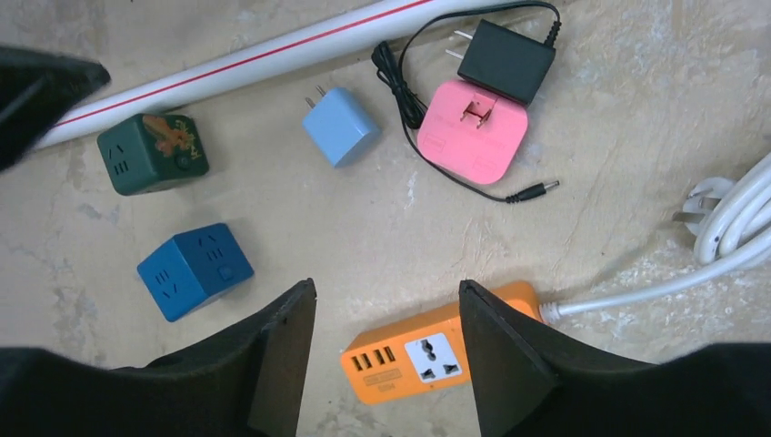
Is the gripper more to the left than the blue cube plug at <196, 266> is?
No
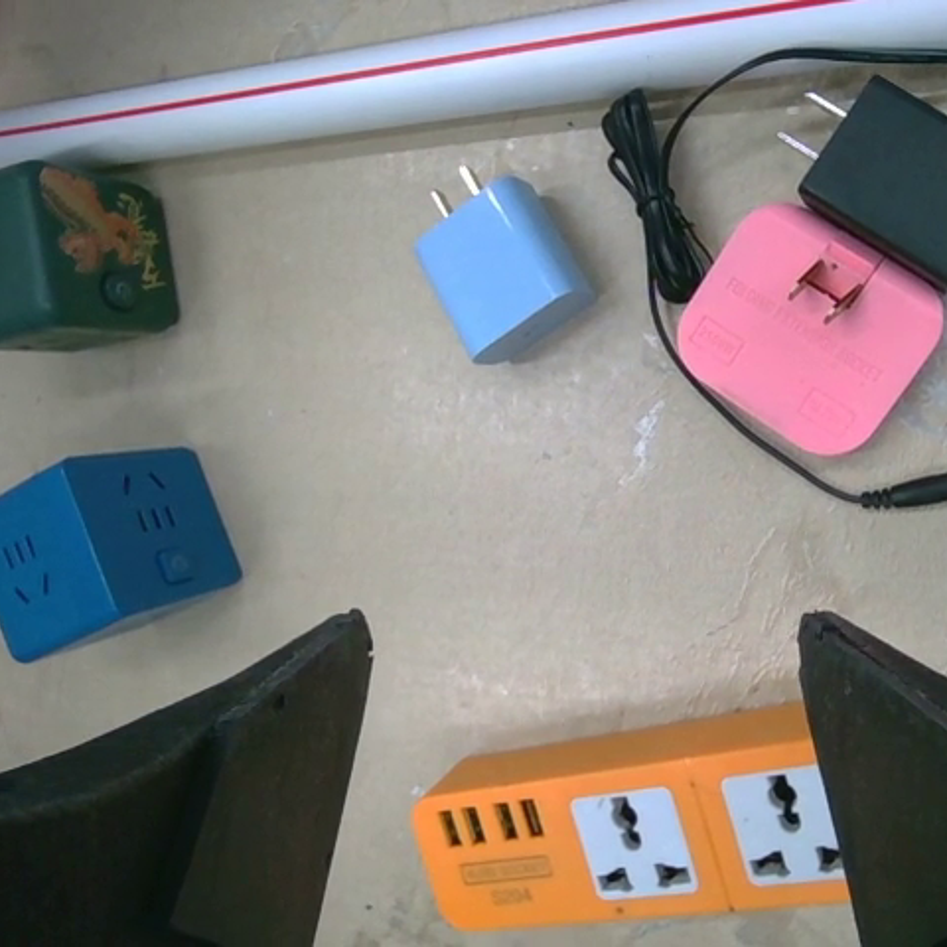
Is the gripper more to the left than the blue cube plug at <101, 543> is?
No
